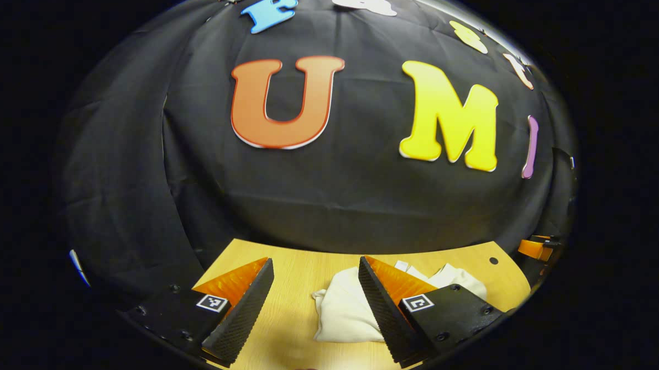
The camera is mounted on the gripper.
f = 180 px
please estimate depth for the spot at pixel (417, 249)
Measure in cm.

47.9cm.

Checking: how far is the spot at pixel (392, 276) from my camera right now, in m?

0.100m.

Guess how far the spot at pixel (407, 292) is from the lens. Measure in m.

0.078m.

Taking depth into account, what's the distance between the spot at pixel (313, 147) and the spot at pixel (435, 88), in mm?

380mm.

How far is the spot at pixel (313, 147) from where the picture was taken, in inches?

16.0in.

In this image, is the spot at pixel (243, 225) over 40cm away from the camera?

Yes.

